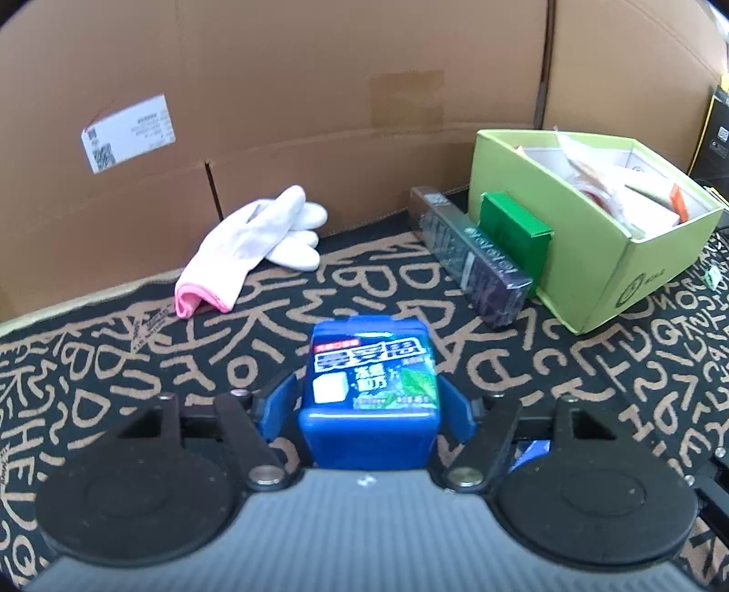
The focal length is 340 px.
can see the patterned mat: true
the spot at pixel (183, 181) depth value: 10 in
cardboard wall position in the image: (319, 91)
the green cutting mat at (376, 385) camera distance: can't see any green cutting mat
